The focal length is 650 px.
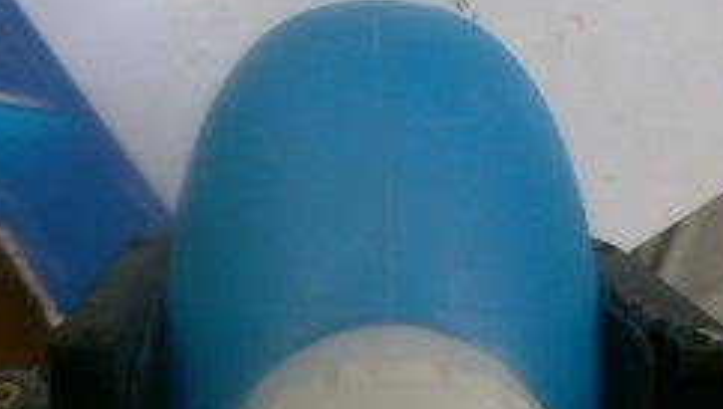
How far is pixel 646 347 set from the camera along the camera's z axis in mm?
80

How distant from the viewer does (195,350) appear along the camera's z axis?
79 mm

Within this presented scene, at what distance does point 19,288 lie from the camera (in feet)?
1.139

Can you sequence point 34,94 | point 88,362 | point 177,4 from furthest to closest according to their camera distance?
point 177,4, point 34,94, point 88,362

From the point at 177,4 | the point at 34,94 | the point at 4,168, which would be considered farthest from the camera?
the point at 177,4

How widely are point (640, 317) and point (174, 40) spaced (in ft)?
1.020

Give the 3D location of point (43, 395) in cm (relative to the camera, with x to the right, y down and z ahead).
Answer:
(-3.5, 2.1, 6.7)

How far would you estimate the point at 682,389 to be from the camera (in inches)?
3.03

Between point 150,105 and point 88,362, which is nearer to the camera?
point 88,362

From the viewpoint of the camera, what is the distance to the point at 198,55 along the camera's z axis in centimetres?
34.6

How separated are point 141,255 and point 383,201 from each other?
4.1 cm

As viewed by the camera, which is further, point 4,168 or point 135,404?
point 4,168

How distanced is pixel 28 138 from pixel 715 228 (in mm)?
470

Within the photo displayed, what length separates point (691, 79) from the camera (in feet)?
1.178

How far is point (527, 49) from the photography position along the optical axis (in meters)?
0.354

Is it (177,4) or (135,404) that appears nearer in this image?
(135,404)

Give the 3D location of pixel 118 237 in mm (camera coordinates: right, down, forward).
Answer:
(-106, 14, 274)

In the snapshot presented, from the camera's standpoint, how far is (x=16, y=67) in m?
0.282

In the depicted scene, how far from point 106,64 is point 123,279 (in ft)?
0.957

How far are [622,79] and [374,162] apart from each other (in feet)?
1.033

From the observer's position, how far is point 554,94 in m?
0.357

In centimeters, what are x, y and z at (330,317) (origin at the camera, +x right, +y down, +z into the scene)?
(-0.4, 1.3, 7.3)
